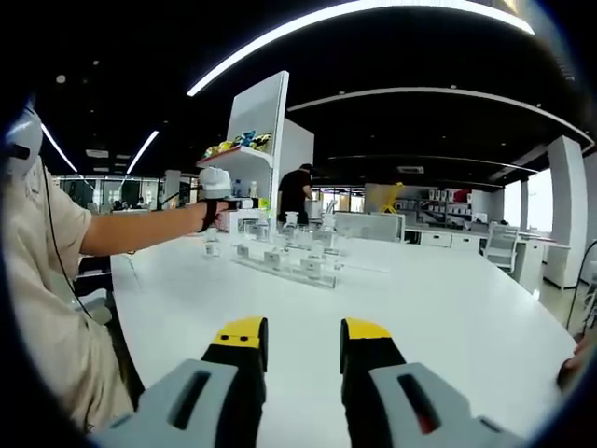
The camera sees the spot at (462, 255) at a depth of 0.72m.
The spot at (281, 84) has a depth from the camera of 1.29m.
The spot at (270, 142) sits 1.35m from the camera.
The actual distance between the spot at (423, 298) and the spot at (462, 255) is close to 0.63m.
